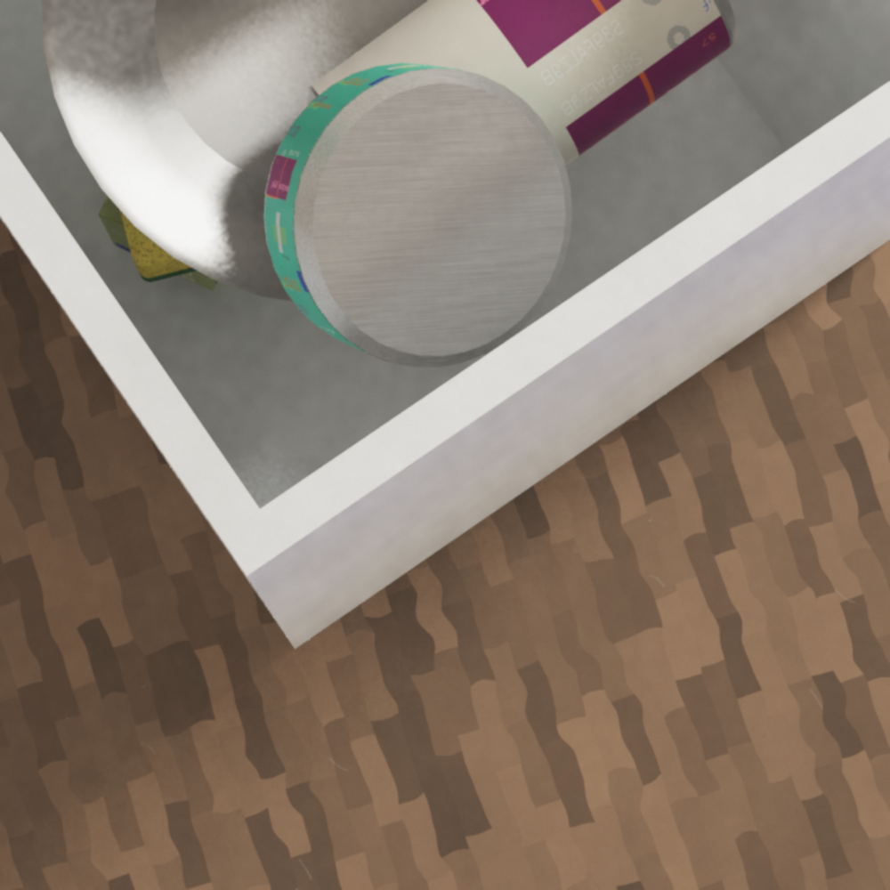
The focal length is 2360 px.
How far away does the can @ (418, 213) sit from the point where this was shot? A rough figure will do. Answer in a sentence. It's about 0.66 meters away.
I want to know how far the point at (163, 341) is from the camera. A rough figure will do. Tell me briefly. Roughly 0.84 meters from the viewpoint.
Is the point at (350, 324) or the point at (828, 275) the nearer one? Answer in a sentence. The closer one is the point at (350, 324).
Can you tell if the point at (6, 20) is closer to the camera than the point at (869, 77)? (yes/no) No.
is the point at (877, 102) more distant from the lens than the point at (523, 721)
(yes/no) No.
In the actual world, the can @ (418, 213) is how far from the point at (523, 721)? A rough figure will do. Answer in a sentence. I'd say 0.23 meters.
